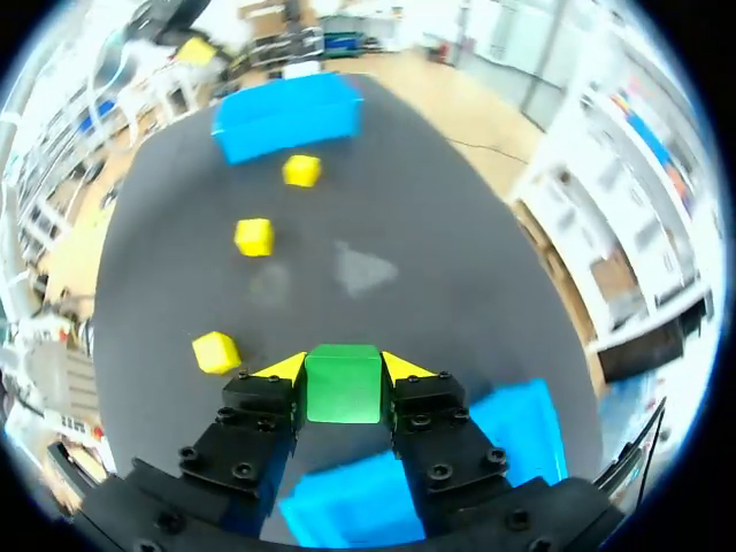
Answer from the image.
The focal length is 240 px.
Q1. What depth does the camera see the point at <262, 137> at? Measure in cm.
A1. The point at <262, 137> sits about 32.0 cm away.

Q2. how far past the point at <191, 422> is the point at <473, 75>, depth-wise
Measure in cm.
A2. The gap is 222.8 cm.

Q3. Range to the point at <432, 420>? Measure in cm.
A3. It's roughly 6.8 cm from the lens.

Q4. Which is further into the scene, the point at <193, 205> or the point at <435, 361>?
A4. The point at <193, 205> lies farther out.

